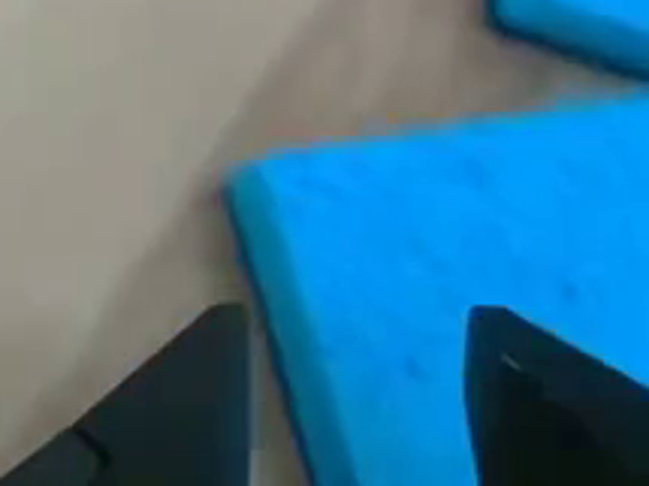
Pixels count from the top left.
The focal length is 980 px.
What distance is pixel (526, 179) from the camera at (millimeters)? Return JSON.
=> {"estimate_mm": 180}
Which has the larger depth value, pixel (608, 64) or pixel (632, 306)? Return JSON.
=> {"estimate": "pixel (608, 64)"}
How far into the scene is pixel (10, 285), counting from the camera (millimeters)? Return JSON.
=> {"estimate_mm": 149}
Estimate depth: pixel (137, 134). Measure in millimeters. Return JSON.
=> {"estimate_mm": 166}
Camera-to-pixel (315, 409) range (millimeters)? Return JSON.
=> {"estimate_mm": 154}
